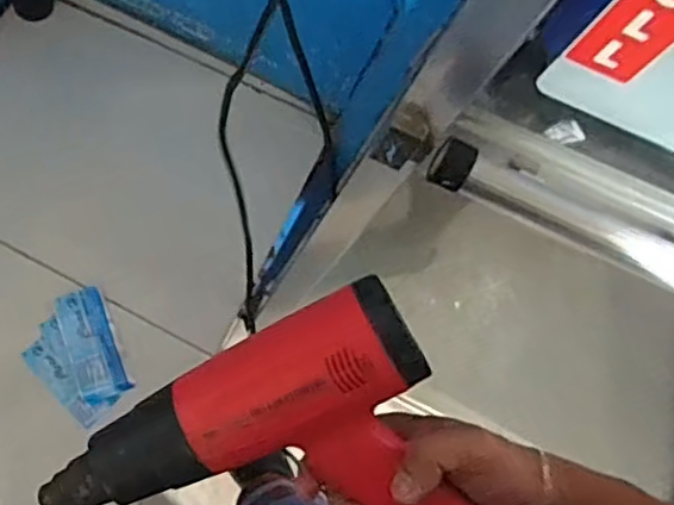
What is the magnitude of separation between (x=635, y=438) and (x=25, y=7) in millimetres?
1552

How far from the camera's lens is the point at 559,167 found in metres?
0.675

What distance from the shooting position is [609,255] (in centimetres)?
66.8

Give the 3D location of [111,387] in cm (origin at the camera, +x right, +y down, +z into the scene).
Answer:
(-21.9, 13.0, 66.0)

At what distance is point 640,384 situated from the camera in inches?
68.55

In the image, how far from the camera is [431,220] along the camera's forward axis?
165.8cm

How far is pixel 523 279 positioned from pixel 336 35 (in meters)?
1.108

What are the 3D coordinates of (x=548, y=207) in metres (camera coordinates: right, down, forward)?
(0.161, -0.038, 0.645)

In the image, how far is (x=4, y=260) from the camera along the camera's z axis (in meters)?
0.668

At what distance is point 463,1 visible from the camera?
1.856ft

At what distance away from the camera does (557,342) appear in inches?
68.37

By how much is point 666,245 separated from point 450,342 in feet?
3.570

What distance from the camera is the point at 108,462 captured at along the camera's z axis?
17.63 inches

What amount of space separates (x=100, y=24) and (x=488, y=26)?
1.458 feet

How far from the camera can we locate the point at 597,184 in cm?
68.0

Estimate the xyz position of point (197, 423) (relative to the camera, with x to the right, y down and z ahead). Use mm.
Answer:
(-89, 105, 435)
